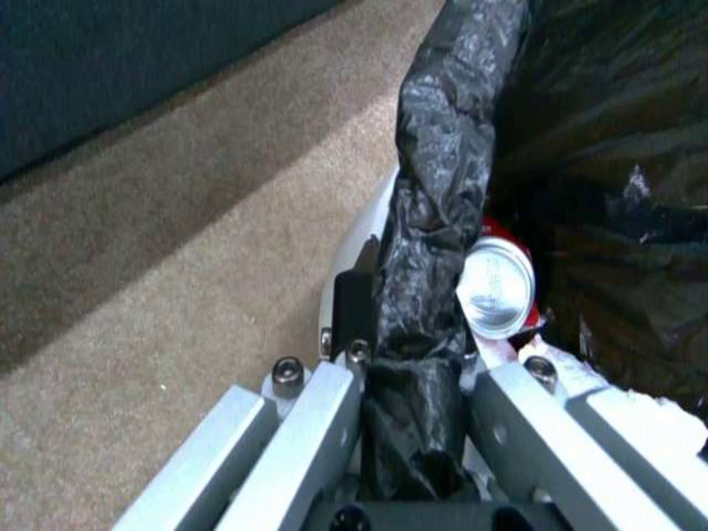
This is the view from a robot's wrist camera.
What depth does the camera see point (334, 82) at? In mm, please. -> 506 mm
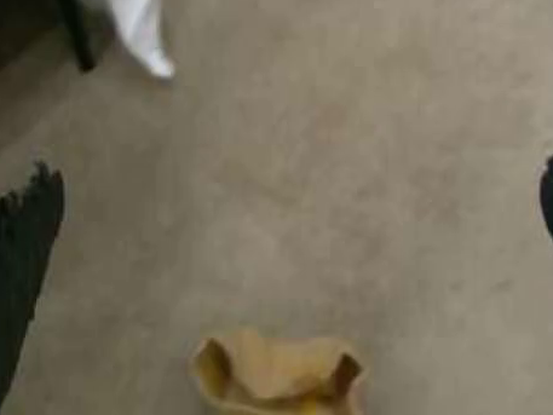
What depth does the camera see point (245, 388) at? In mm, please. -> 601 mm
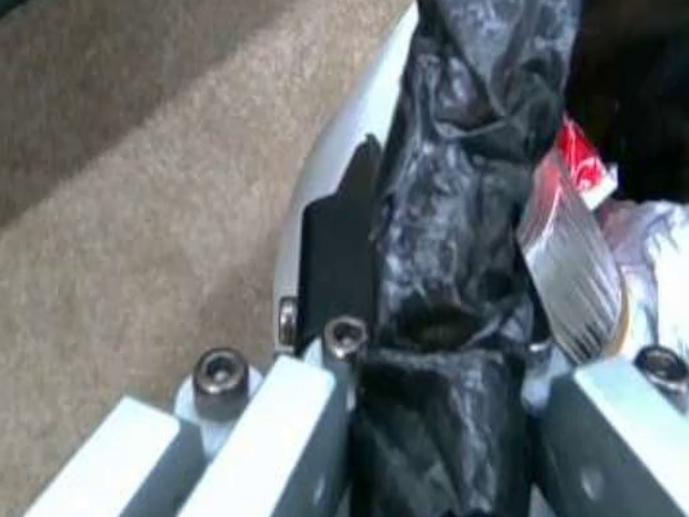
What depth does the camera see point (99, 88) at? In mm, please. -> 443 mm
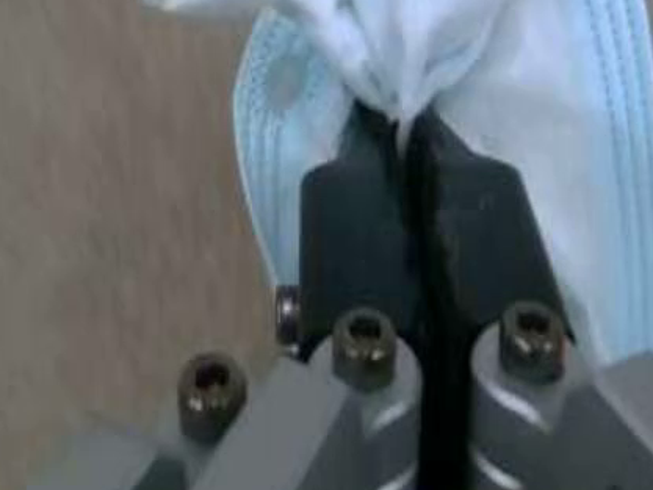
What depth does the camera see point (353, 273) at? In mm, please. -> 109 mm
